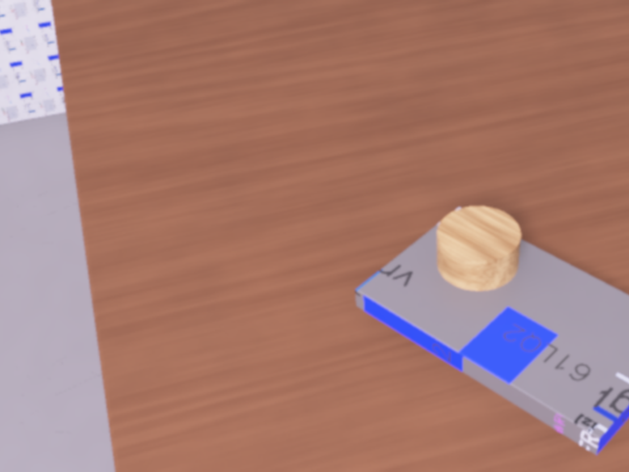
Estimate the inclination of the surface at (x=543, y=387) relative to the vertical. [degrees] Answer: 90 degrees.
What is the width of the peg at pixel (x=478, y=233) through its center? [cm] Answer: 4.0 centimetres.
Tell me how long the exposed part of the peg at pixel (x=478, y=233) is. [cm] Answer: 1.9 centimetres.
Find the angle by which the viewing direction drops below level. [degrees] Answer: 41 degrees.
